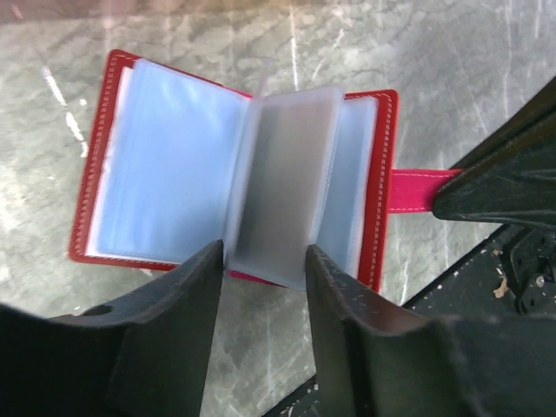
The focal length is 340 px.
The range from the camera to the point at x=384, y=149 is 6in.
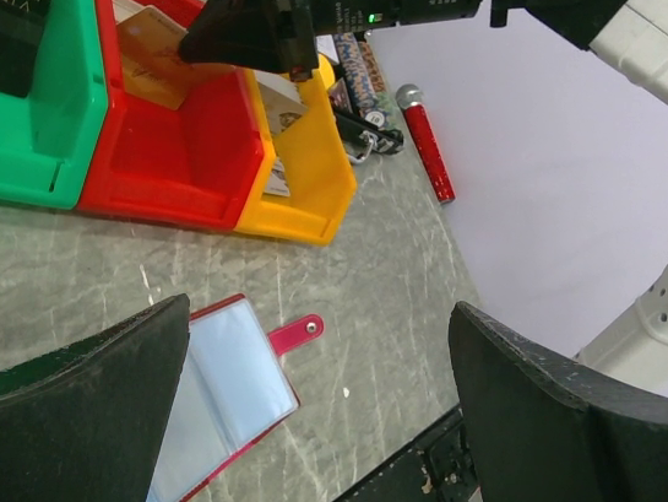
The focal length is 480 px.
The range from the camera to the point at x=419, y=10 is 11in.
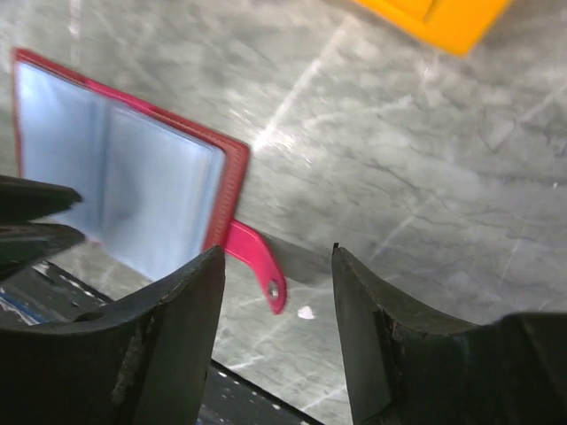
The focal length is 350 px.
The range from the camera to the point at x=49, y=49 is 8in.
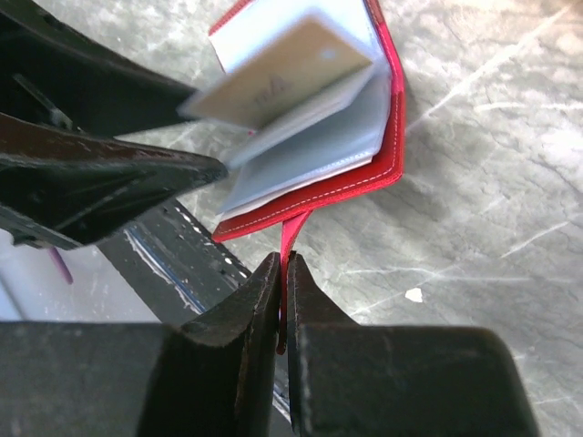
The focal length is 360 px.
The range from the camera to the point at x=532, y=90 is 6in.
